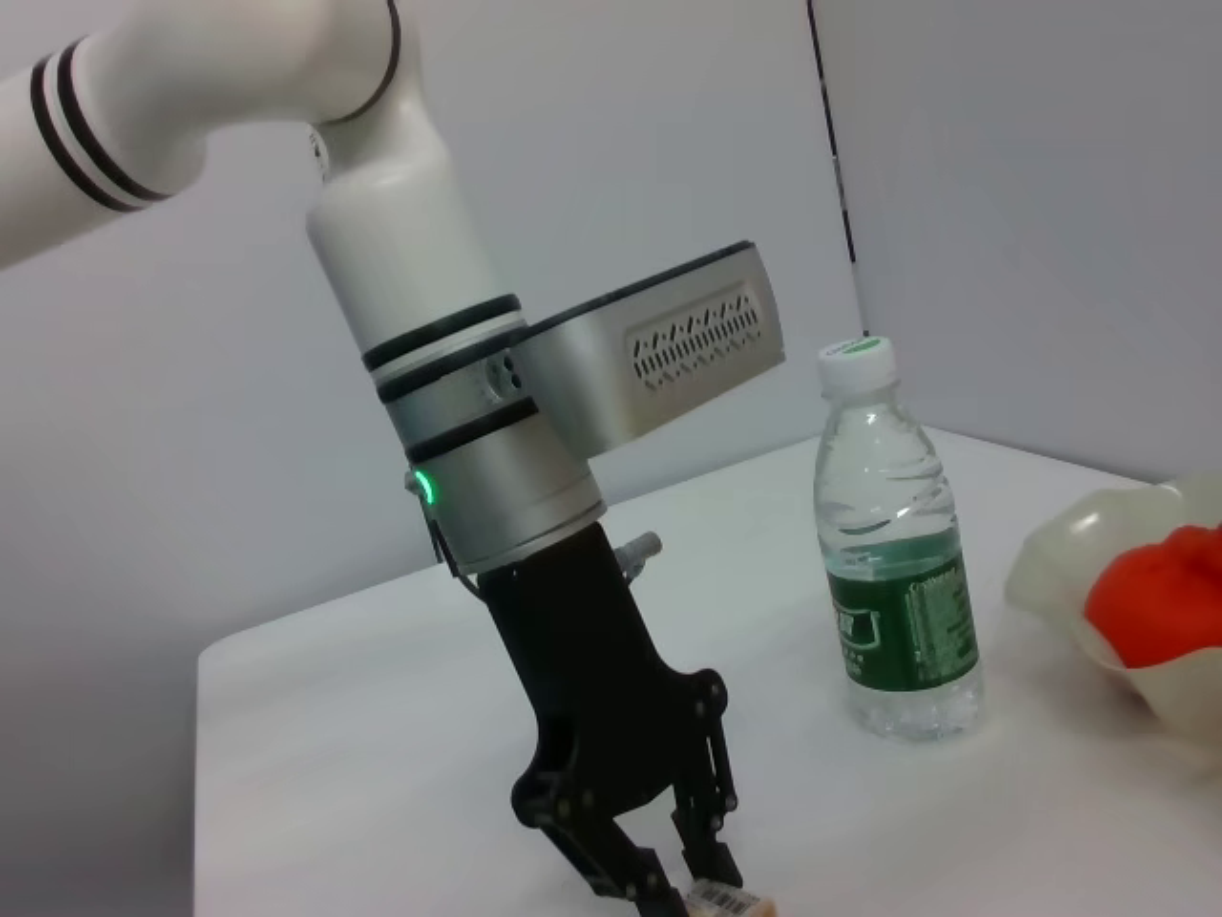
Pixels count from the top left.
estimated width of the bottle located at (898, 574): 6 cm
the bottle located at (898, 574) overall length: 18 cm
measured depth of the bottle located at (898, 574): 49 cm
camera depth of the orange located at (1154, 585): 49 cm
